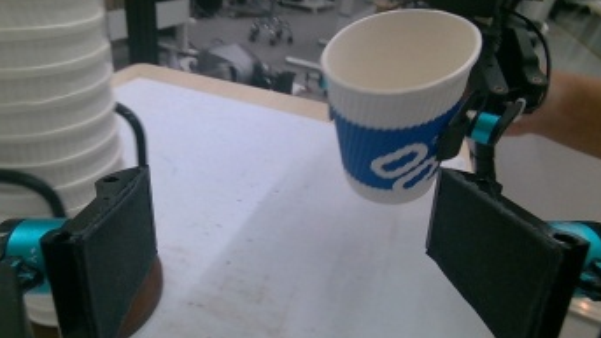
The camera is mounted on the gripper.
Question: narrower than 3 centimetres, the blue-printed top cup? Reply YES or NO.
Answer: NO.

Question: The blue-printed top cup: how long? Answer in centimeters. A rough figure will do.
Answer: 10 centimetres.

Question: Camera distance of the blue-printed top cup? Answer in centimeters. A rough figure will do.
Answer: 21 centimetres.

